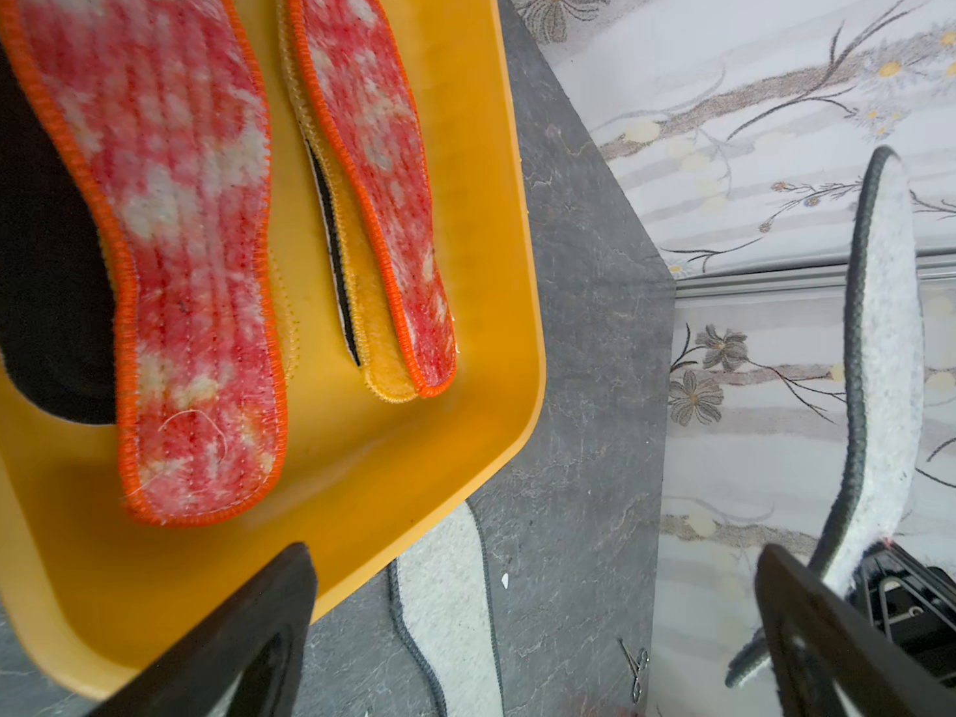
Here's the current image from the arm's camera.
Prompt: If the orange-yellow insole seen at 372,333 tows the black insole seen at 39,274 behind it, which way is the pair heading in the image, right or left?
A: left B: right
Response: B

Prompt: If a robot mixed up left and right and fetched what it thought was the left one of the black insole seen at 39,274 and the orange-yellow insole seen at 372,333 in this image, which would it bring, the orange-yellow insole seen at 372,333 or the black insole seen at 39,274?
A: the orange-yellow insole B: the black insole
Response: A

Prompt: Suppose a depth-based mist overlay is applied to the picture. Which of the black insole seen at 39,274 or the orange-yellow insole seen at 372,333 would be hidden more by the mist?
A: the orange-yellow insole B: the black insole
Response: A

